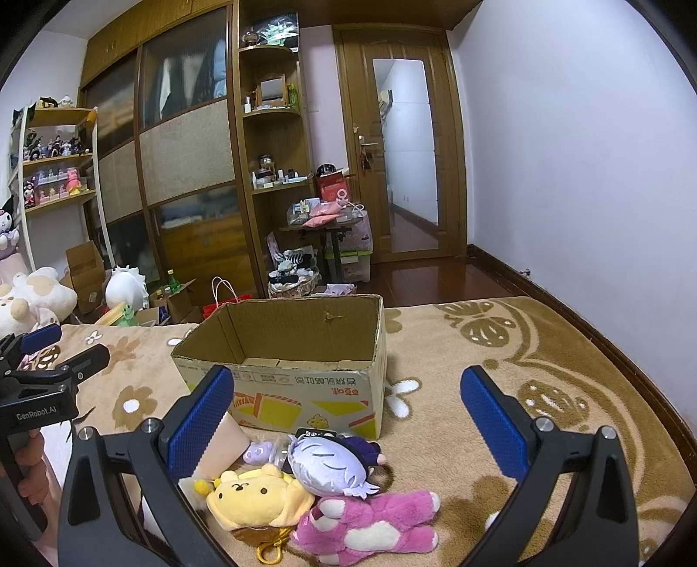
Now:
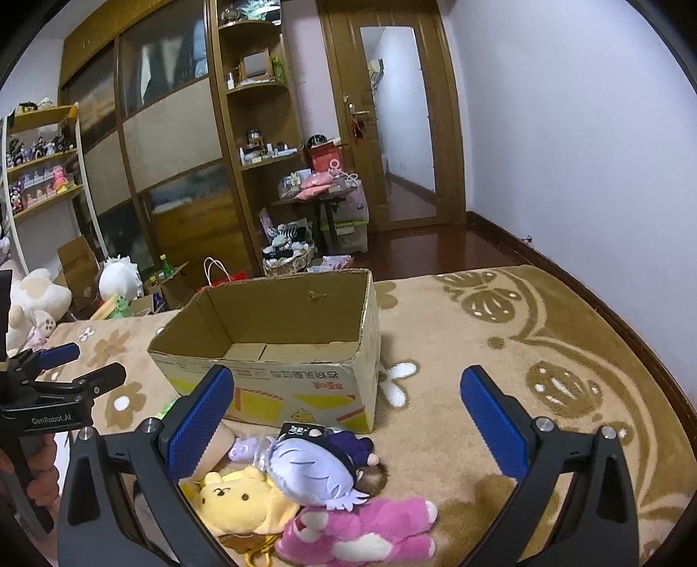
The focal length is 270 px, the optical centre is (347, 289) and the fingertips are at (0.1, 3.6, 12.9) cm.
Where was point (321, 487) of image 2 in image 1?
[340, 477]
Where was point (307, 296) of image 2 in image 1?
[322, 317]
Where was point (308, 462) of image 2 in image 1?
[328, 455]
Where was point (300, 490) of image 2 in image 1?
[321, 479]
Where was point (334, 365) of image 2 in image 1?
[353, 372]
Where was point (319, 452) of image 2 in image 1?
[338, 448]
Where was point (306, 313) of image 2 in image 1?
[319, 332]
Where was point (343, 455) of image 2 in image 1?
[357, 453]
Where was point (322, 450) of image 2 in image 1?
[339, 446]
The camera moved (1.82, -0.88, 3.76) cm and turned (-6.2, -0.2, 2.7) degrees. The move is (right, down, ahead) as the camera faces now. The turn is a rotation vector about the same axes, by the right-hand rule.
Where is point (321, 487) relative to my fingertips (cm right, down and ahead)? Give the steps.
In image 1: (340, 477)
Lens distortion: too large to triangulate
Depth by eye ≈ 14.1 cm
Right of the camera ≈ -1.7 cm
Down from the camera ≈ 13.0 cm
Offset = (right, down, depth) - fingertips = (-1.7, 13.0, 14.1) - (0.1, 3.6, 12.9) = (-1.8, 9.4, 1.2) cm
Between the fingers? no
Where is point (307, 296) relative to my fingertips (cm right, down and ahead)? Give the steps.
In image 1: (322, 317)
Lens distortion: small
Corrected for the turn = (322, 317) rotated by (6.2, 0.2, -2.7) degrees = (324, 289)
Shift in x = 324 - 307 = 17 px
Pixels from centre = 324 - 347 = -23 px
Depth = (focal length * move right - pixels from centre * move ahead) / shift = (270 * 1.82 - (-23) * 3.76) / 17 = (491.4 - (-86.48)) / 17 = 577.88 / 17 = 34.0 cm
Right of the camera = (x - centre x) * depth / focal length = (307 - 347) * 34.0 / 270 = -5.0 cm
Down from the camera = (y - centre y) * depth / focal length = (296 - 289) * 34.0 / 270 = 0.9 cm
Offset = (right, down, depth) - fingertips = (-5.0, 0.9, 34.0) - (0.1, 3.6, 12.9) = (-5.1, -2.7, 21.1) cm
Between the fingers? no
